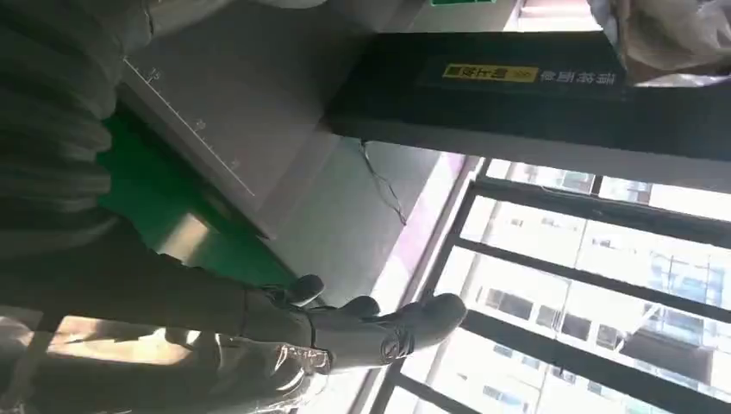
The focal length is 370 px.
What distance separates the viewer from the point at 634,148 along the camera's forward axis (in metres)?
0.280

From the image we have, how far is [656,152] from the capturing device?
0.273m

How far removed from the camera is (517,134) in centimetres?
32.3

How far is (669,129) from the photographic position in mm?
279
